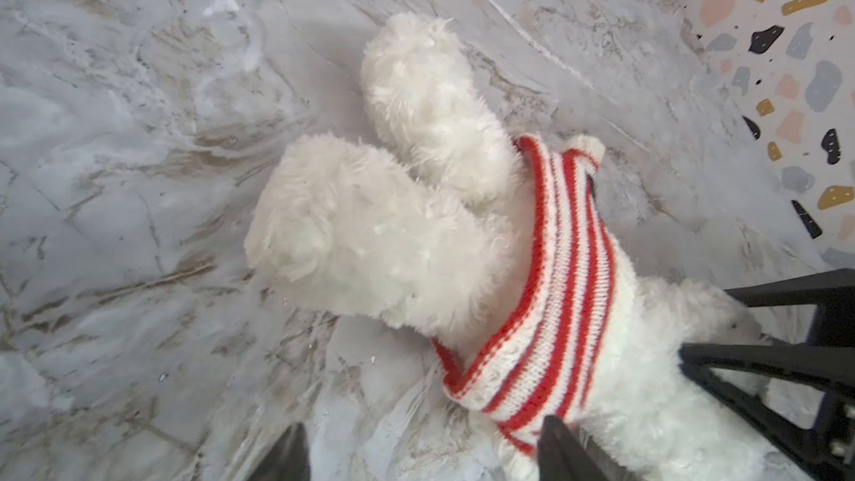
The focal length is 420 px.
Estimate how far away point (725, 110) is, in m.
0.56
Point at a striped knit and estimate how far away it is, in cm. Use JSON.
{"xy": [527, 379], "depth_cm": 18.6}
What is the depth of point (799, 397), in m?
0.21
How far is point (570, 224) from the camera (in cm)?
20.5
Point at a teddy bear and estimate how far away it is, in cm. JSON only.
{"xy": [445, 235], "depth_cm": 18.9}
